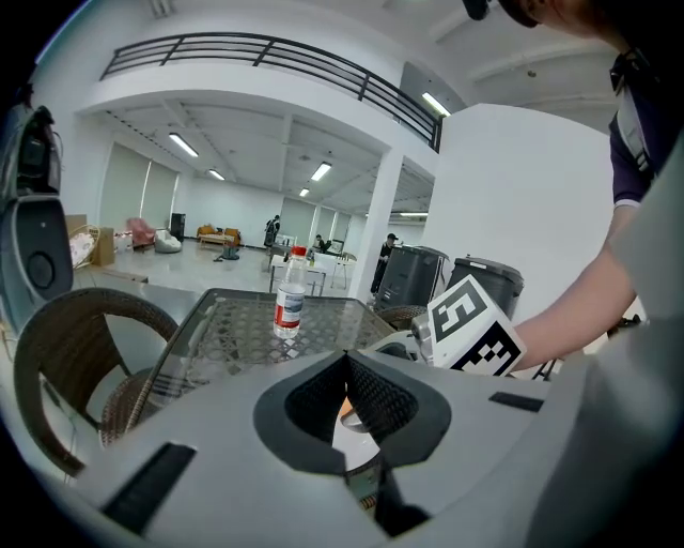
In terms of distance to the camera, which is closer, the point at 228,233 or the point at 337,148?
the point at 337,148

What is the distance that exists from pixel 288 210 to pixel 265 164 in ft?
5.66

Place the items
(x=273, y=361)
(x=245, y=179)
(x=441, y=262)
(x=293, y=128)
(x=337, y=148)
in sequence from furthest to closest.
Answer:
(x=245, y=179) > (x=337, y=148) > (x=293, y=128) > (x=441, y=262) > (x=273, y=361)

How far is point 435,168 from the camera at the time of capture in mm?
2110

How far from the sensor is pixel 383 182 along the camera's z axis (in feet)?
6.34

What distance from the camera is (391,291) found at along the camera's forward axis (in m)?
1.76

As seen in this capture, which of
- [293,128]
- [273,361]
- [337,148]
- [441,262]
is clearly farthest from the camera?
[337,148]

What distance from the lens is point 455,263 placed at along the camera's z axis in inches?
45.62

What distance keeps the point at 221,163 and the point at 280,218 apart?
2.47m

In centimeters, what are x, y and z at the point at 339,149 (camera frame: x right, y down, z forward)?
(-4.8, -217.6, 245.2)

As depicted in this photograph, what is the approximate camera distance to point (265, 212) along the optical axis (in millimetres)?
5516

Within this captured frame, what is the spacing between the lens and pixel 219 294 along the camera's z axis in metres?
0.45

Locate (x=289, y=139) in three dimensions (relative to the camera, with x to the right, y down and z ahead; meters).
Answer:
(-0.879, -2.201, 2.163)

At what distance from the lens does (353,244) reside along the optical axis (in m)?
5.19

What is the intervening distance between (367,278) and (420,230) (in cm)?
351.1

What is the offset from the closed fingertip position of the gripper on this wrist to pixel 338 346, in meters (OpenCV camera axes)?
(-0.018, 0.141, 0.289)

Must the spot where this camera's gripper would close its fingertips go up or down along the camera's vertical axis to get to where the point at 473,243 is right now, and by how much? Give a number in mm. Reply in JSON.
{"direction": "up", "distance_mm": 408}

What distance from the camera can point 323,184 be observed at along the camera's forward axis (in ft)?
14.45

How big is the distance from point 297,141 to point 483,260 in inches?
128.06

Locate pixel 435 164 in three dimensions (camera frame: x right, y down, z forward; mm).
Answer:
(1497, -1729, 2088)

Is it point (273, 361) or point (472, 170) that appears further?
point (472, 170)

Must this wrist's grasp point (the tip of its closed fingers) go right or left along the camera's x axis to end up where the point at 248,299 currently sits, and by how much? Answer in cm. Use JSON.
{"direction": "left", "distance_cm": 32.0}

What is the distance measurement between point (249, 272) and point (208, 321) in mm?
3549

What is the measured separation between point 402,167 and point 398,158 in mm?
793

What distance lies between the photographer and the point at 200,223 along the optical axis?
186.36 inches

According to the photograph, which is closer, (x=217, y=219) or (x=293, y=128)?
(x=293, y=128)

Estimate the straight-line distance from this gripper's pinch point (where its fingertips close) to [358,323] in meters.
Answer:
0.44
